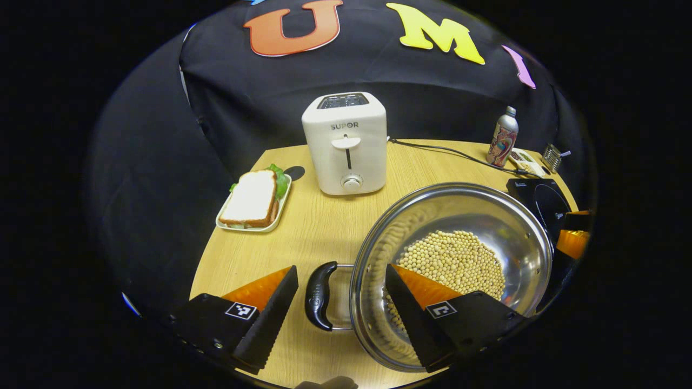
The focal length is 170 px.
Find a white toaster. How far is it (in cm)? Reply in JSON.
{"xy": [346, 143], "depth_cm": 20.2}
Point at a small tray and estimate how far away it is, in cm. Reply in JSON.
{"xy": [270, 228], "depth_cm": 24.0}
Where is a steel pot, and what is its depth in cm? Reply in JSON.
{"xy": [454, 254], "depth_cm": 18.2}
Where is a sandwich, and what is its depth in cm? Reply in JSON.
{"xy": [251, 197], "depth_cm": 25.9}
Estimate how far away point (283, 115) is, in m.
0.437
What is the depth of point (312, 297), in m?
0.121
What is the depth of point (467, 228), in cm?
19.8
